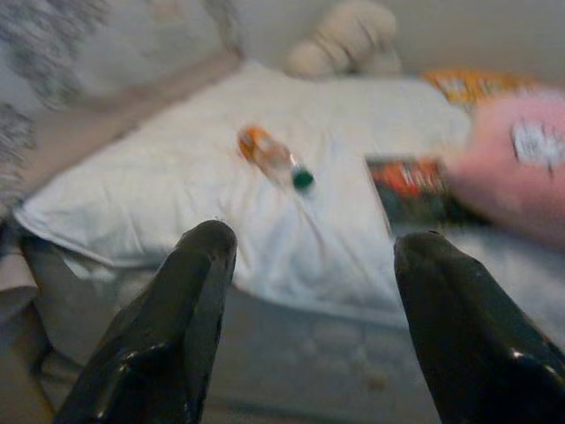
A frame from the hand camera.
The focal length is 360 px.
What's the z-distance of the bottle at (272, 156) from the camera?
It's roughly 59.0 cm from the lens.
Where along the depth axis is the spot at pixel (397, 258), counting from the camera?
Somewhere near 10.1 cm.
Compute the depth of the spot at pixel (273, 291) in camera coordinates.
It's roughly 46.3 cm from the lens.
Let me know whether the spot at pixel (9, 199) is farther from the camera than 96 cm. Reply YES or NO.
NO
